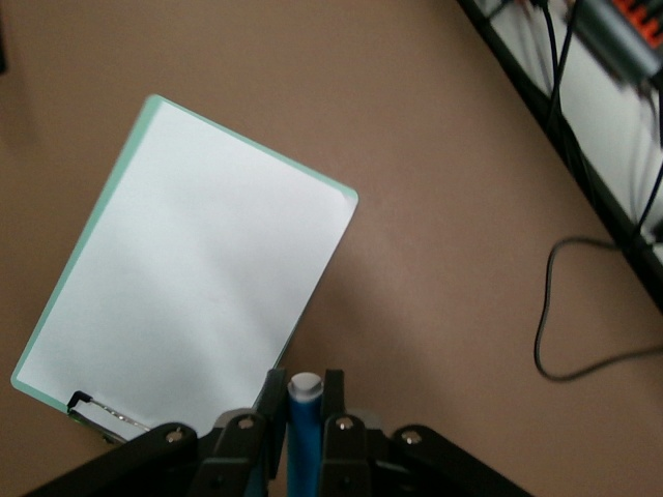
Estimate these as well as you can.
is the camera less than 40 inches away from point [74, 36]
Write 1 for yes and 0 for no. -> 1
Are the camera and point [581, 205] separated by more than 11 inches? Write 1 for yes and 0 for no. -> 1
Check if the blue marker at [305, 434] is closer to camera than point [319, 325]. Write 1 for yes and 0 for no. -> 1
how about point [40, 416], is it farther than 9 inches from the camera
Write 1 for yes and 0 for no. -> 1
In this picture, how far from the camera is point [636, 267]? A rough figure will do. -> 14 inches
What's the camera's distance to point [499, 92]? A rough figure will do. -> 15 inches
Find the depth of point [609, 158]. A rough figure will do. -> 14 inches
